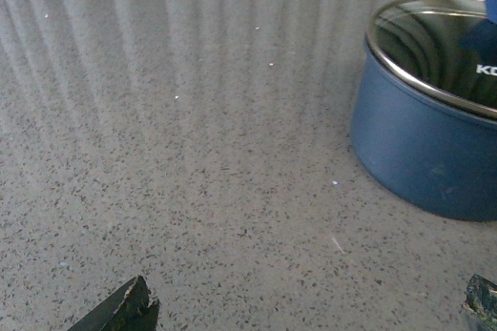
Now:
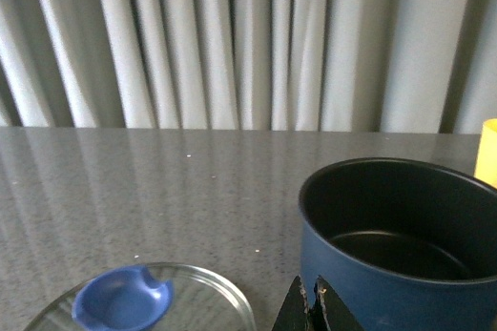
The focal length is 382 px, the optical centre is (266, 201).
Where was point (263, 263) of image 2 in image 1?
[308, 116]
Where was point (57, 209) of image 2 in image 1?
[93, 45]
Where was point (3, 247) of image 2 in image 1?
[41, 76]
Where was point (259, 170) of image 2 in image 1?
[307, 26]
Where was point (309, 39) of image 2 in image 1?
out of view
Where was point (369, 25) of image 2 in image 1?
out of view
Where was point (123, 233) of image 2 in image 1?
[162, 74]
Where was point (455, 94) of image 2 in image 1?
out of view
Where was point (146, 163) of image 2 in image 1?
[184, 8]
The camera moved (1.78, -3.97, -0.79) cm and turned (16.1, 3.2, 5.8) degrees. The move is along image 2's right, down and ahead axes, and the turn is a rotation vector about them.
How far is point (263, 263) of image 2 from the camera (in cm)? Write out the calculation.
In image 1: (308, 116)
Lens distortion: small
Corrected for the turn = (308, 116) rotated by (-16.1, -3.2, -5.8) degrees = (283, 222)
Disparity in y = 222 - 263 = -41 px
Pixels from centre = 222 - 201 = 21 px
Depth = (focal length * move down - pixels from centre * move ahead) / disparity = (382 * (-3.97) - 21 * (-0.79)) / (-41) = (-1516.54 - (-16.59)) / (-41) = -1499.95 / (-41) = 36.6 cm
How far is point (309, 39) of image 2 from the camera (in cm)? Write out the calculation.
In image 1: out of view, so can't triangulate
Depth ~ 57.9 cm
